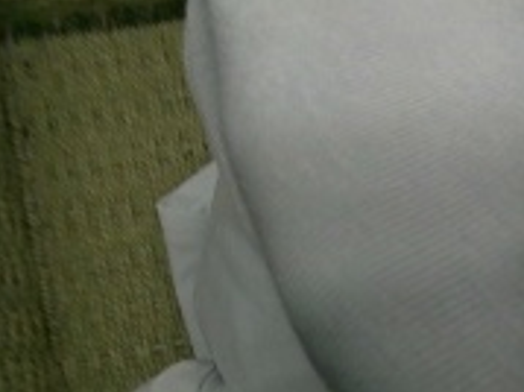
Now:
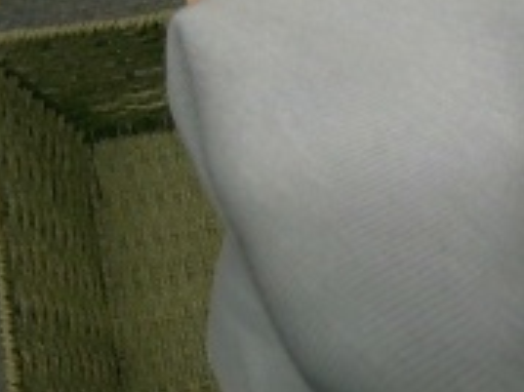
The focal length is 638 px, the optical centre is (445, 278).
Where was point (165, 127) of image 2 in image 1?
[104, 27]
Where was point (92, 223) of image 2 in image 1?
[9, 146]
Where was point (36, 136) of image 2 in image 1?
out of view
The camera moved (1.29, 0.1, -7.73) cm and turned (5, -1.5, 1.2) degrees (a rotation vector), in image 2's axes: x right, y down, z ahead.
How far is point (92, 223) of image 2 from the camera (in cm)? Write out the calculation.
Match in image 1: (9, 146)
Lens distortion: too large to triangulate
Depth ≈ 41.4 cm
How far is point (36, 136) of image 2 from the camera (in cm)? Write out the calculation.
Match in image 1: out of view, so can't triangulate
Depth ≈ 36.6 cm
